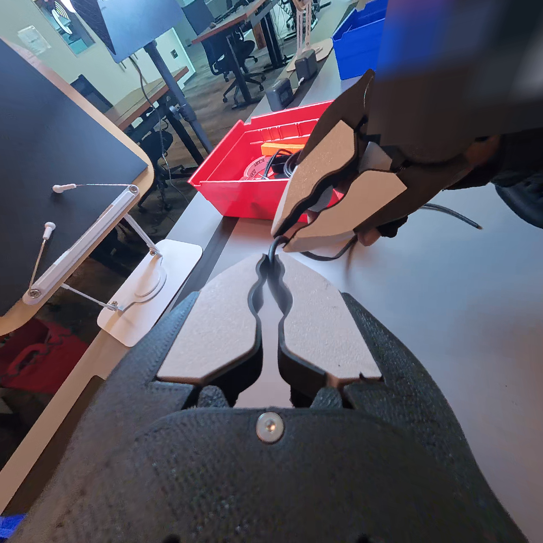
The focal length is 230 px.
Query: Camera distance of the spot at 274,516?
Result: 3.9 cm
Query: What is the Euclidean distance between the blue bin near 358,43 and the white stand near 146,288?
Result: 79.0 cm
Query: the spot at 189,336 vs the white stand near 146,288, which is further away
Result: the white stand near 146,288
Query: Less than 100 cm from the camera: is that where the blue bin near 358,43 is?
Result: yep
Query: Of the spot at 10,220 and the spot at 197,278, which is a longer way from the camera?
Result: the spot at 197,278
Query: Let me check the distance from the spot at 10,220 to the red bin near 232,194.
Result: 29.5 cm
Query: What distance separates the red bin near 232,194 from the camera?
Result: 41.5 cm
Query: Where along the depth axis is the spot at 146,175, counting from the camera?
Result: 38.9 cm
